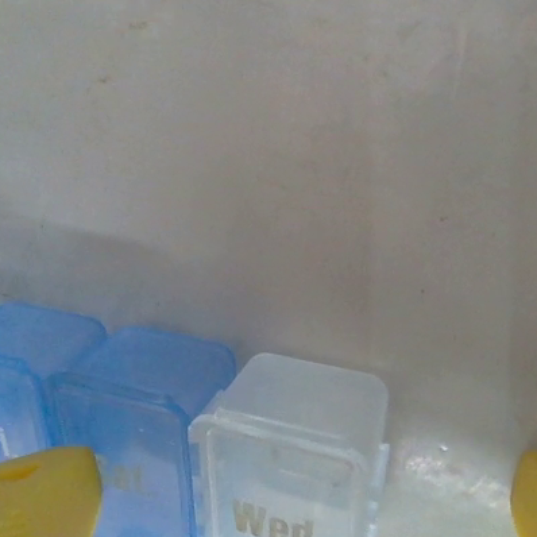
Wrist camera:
- What left-right shift would put the TCP in line with the blue pill box at <128, 402>, in mm? A rough figure will do. Write numbers in words.
- twenty-nine millimetres to the left
